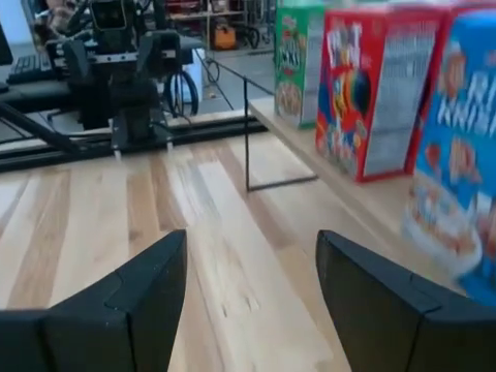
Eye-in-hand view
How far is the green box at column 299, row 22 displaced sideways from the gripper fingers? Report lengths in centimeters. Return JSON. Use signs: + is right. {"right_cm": 6}
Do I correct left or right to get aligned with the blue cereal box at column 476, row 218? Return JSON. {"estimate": "right"}
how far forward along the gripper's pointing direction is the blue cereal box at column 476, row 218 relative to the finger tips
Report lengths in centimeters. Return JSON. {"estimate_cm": 5}
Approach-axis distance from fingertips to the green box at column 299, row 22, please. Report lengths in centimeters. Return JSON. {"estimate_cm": 26}
